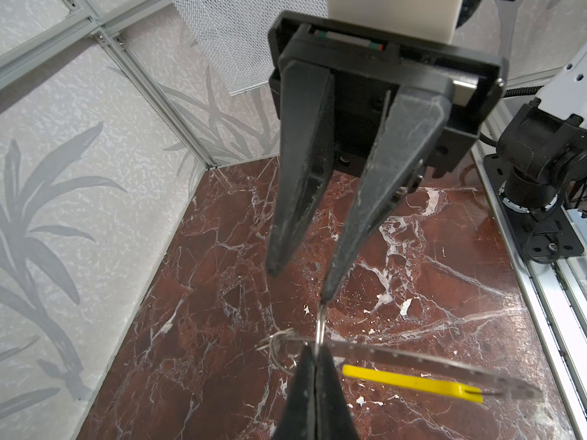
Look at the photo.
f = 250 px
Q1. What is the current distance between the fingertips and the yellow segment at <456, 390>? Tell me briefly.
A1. About 11.5 inches straight-line.

